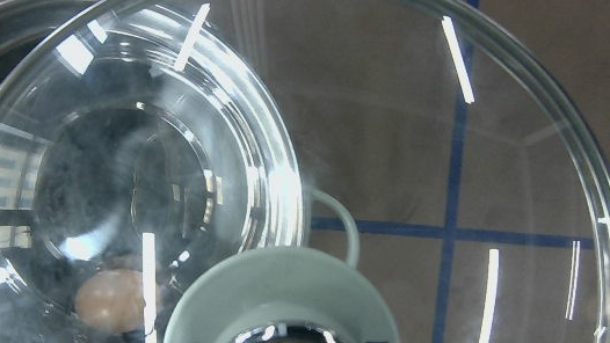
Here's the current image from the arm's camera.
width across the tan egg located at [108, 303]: 1.4 in.
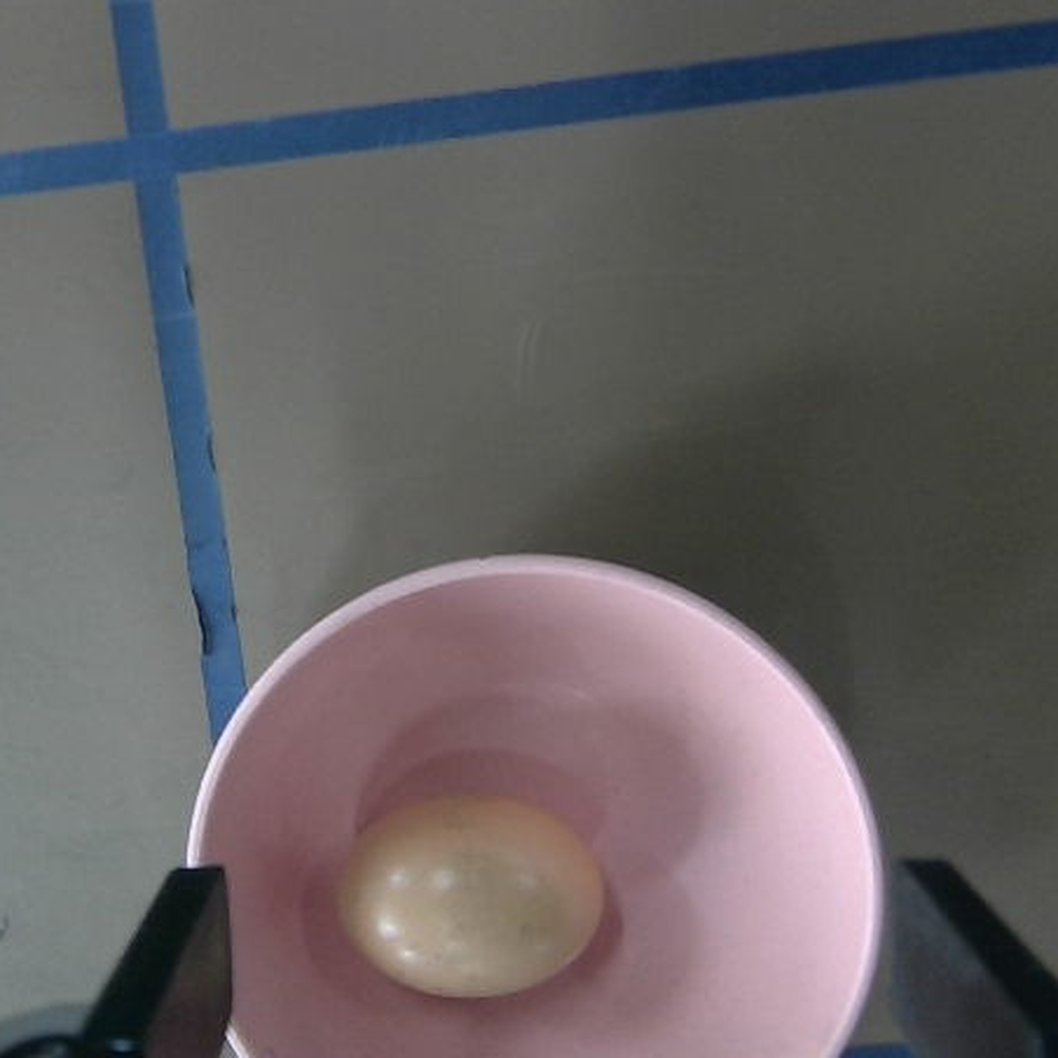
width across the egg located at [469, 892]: 2.3 in.
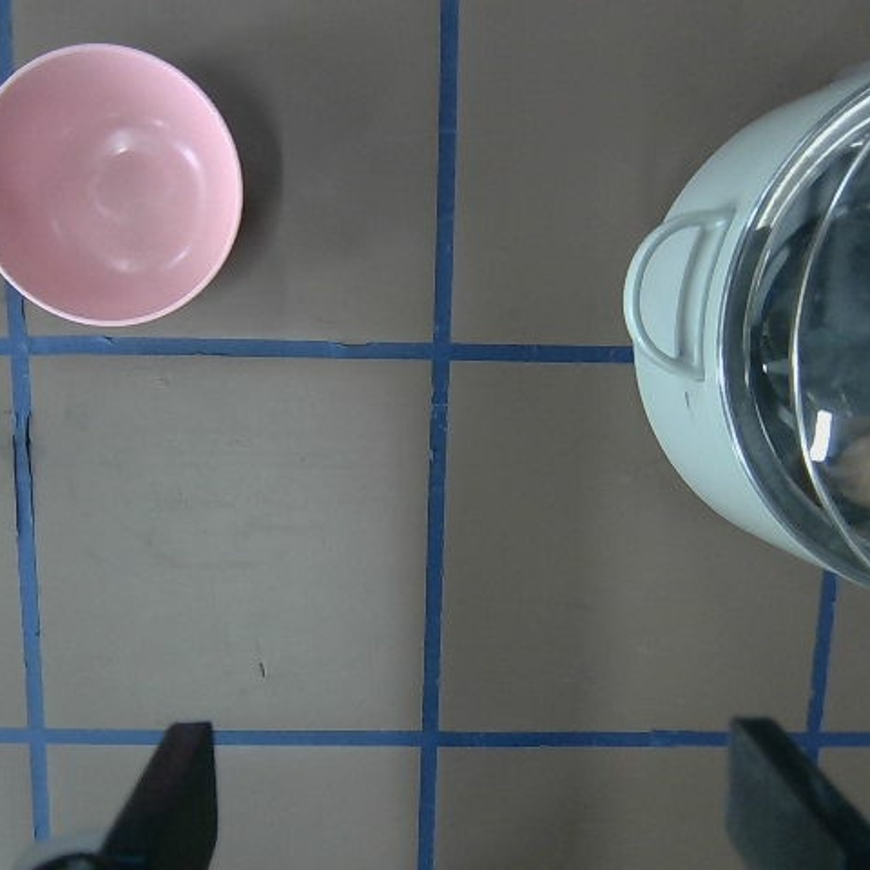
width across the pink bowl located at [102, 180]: 5.3 in.
